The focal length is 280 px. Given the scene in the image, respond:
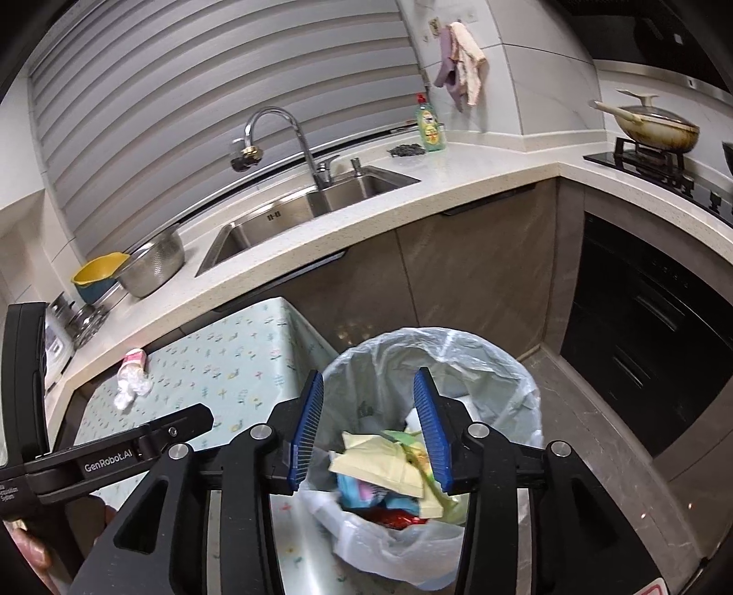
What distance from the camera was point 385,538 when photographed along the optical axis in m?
0.163

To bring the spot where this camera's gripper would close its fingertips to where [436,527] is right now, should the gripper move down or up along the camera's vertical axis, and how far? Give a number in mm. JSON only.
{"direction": "down", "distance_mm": 133}

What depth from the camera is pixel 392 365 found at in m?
0.356

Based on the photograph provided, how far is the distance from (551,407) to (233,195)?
56.29 inches

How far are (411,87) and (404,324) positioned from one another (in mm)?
957

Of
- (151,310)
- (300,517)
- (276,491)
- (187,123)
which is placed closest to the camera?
(276,491)

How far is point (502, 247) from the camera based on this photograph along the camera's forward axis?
0.661 m

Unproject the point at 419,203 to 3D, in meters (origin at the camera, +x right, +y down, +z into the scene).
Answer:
(0.099, -0.203, 0.521)

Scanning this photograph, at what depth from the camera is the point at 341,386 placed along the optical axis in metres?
0.327

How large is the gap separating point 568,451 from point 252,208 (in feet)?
3.521

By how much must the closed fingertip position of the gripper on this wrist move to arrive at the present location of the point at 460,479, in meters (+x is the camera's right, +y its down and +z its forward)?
(0.023, 0.008, -0.067)

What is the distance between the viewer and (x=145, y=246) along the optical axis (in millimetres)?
686

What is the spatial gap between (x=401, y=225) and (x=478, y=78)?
61.9 centimetres

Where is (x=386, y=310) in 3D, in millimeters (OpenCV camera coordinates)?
(43, 4, 653)

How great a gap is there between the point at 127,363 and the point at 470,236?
2.640 ft

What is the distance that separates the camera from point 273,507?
0.206 metres

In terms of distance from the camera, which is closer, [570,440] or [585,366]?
[570,440]

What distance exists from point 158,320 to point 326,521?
1.697ft

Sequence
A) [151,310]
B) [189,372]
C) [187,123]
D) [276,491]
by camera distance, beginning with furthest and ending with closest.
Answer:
[187,123] > [151,310] > [189,372] > [276,491]

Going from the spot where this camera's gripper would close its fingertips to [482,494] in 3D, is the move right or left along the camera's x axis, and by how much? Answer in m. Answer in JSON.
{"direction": "right", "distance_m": 0.026}

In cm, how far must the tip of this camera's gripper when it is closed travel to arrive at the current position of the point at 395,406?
30.1

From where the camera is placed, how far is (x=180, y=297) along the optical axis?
0.509 metres

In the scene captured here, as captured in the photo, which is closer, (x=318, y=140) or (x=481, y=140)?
(x=481, y=140)

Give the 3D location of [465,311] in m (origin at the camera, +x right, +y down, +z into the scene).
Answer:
(0.263, 0.009, 0.739)

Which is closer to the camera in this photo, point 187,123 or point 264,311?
point 264,311

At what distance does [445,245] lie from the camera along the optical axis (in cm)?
60.7

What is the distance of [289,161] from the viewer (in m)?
0.935
